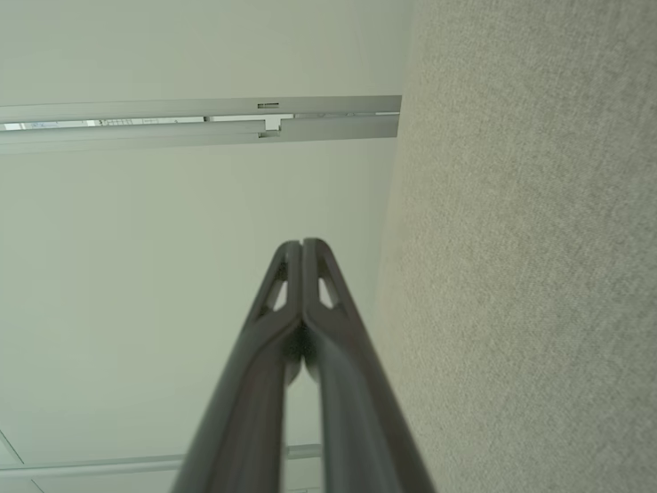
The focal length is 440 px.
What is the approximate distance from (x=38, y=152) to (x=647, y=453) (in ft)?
2.731

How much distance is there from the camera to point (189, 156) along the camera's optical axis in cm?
73.1

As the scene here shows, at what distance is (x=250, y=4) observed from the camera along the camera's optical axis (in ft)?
2.010

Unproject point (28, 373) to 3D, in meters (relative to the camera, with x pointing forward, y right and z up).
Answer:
(1.009, -0.726, -0.309)

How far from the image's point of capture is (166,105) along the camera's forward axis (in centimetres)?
67.4

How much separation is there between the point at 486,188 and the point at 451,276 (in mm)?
74

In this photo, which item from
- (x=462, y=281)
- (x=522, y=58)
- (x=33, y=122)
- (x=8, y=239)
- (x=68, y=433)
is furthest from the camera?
(x=68, y=433)

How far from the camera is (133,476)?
1.360m

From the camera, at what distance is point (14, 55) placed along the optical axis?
59.7 centimetres

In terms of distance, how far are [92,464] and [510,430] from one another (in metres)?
1.410

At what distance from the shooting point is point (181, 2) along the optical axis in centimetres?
59.6

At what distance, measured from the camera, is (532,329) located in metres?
0.217

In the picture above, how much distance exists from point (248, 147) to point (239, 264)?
260mm

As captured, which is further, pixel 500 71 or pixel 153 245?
pixel 153 245

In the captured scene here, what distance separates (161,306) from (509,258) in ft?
2.762

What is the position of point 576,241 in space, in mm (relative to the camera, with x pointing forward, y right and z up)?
(185, 99, 2)

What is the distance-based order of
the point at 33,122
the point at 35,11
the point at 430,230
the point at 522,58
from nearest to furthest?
the point at 522,58, the point at 430,230, the point at 35,11, the point at 33,122

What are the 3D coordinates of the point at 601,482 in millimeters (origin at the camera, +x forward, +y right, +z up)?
(185, 107, -93)

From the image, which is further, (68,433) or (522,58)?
(68,433)

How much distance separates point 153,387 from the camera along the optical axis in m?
1.091

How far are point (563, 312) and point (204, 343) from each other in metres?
0.927

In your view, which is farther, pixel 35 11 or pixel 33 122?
pixel 33 122

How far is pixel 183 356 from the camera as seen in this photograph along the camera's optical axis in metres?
1.034
